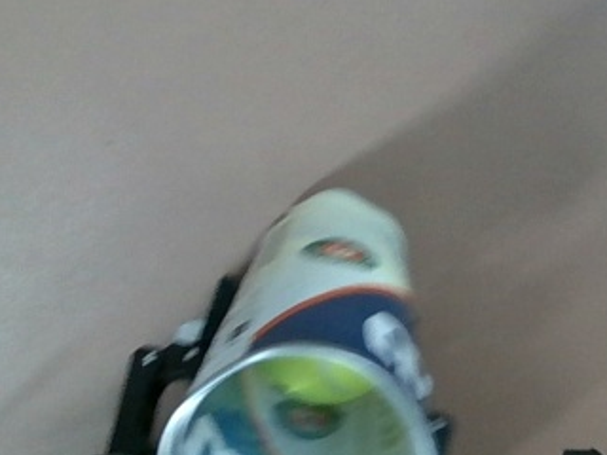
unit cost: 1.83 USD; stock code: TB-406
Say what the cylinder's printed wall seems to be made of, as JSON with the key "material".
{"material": "clear plastic"}

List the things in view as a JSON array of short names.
["tennis ball can", "yellow-green ball", "black gripper", "plain pale surface"]

Taking depth into account, what's the distance between point x=478, y=224 and point x=473, y=419, in centimeters? Digits only.
11.7

ok so the tennis ball seen at x=323, y=378 and point x=145, y=230, which one is further away from the camera in this shot
point x=145, y=230

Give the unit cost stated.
1.83 USD

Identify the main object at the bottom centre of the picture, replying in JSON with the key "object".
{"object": "tennis ball can"}

Let me know the depth of point x=478, y=224. I need it in centimeters. Digits only.
39.0

